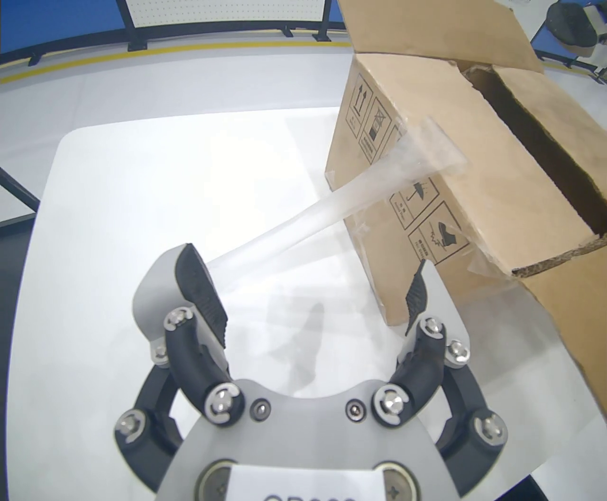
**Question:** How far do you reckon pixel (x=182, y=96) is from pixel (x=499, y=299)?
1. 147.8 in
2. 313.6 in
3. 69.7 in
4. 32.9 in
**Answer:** 3

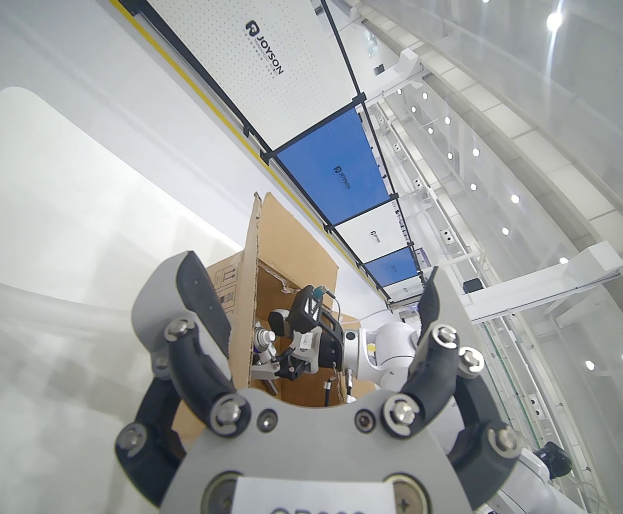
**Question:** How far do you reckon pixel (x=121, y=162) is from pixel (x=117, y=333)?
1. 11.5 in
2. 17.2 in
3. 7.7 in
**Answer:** 1

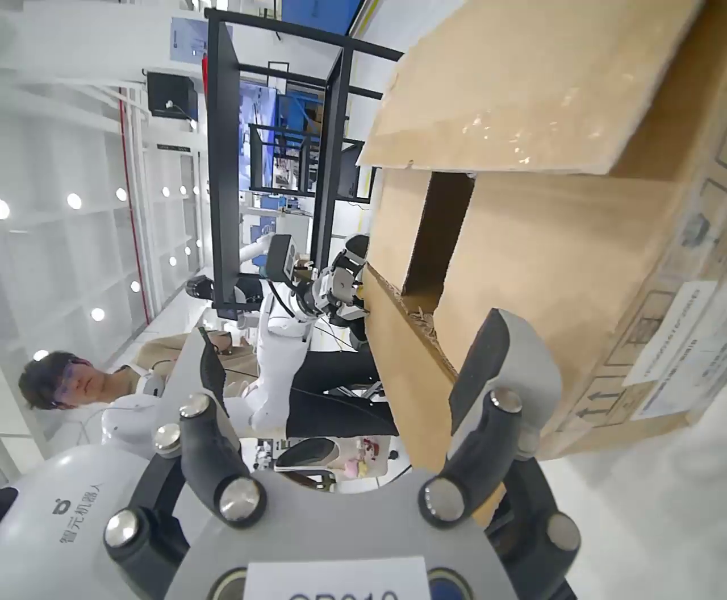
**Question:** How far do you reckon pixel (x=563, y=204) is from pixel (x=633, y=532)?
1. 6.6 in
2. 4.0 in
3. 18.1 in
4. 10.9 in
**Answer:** 4

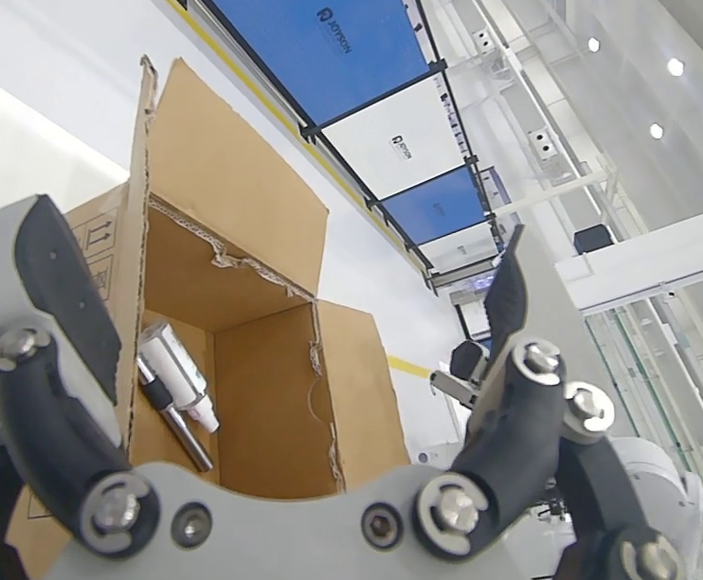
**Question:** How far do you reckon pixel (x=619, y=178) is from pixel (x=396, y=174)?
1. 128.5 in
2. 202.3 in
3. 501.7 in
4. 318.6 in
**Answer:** 2

